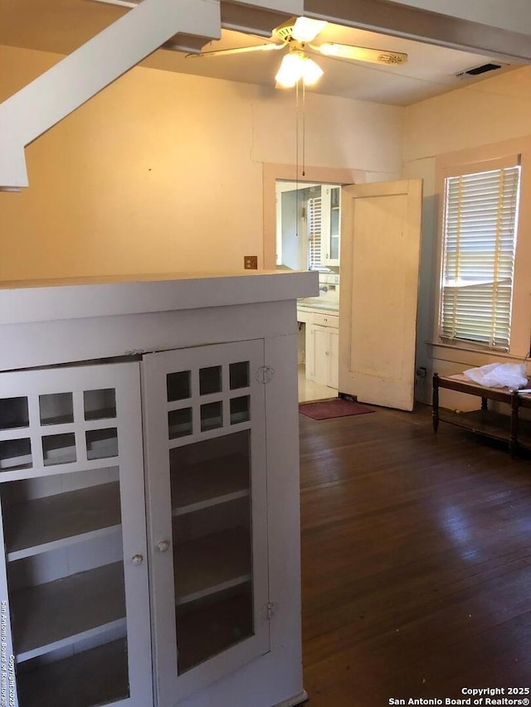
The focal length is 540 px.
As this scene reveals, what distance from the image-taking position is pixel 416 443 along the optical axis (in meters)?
4.15

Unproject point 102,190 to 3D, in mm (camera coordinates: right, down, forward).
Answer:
(-1173, -1176, 3889)

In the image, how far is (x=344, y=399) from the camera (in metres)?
5.41

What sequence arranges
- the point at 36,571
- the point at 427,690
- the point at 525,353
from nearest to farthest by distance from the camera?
the point at 36,571 < the point at 427,690 < the point at 525,353

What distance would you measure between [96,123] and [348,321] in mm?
2821

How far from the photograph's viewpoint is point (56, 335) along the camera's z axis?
1.19 metres

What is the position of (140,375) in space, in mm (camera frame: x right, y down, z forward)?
(-298, 53, 1290)

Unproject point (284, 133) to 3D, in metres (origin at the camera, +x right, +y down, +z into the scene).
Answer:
(0.16, -1.88, 4.62)

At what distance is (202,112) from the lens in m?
4.21

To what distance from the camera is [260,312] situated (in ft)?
4.83

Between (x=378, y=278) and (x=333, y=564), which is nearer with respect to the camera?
(x=333, y=564)

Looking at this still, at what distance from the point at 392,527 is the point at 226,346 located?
6.17 ft

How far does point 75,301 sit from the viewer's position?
1.17 m

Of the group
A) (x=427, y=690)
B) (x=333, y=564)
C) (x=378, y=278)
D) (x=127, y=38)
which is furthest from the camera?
(x=378, y=278)

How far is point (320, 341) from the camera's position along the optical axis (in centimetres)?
604

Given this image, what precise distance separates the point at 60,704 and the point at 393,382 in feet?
13.3

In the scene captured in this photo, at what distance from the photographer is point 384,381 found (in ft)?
16.6

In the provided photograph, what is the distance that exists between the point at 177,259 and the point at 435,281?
7.77 feet

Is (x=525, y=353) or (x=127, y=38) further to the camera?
(x=525, y=353)

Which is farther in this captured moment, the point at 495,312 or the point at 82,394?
the point at 495,312

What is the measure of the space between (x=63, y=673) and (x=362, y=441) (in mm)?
3005

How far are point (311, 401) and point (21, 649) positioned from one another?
420cm

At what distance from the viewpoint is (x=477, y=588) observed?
7.67 ft
